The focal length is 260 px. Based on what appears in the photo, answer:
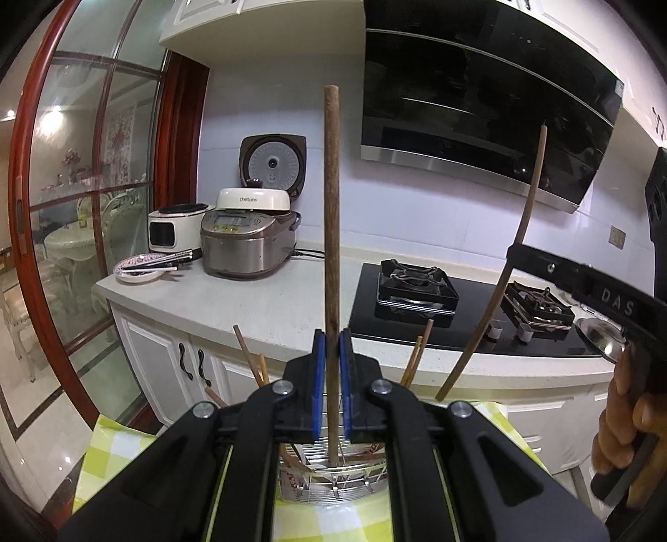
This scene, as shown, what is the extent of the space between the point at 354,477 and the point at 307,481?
0.164 feet

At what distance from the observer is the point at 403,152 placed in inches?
29.43

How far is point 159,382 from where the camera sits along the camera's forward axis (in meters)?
0.677

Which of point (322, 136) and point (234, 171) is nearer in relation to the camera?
point (322, 136)

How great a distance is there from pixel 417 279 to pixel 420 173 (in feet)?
1.411

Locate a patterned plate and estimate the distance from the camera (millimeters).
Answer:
(137, 279), 579 millimeters

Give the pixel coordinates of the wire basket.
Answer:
(333, 485)

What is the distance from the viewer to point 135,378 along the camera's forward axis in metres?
0.840

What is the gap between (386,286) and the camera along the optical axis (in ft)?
2.071

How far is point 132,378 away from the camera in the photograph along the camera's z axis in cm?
91.5

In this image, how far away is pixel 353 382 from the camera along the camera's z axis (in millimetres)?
86

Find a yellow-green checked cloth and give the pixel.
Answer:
(112, 454)

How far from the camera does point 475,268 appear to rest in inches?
36.33

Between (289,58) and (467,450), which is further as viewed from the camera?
(289,58)

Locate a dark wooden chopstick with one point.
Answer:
(332, 233)

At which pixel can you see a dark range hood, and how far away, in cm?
[479,121], 58.3 cm

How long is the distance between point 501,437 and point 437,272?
0.743 meters

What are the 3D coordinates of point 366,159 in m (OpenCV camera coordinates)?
(0.113, -0.389, 0.805)

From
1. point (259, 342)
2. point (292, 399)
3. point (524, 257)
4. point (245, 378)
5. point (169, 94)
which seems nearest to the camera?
point (292, 399)

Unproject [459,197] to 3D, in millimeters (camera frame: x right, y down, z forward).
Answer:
(472, -288, 850)

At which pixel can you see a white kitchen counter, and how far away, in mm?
[258,299], 613 mm

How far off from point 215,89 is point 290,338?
110.7 cm

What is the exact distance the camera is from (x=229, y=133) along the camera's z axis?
2.991 feet
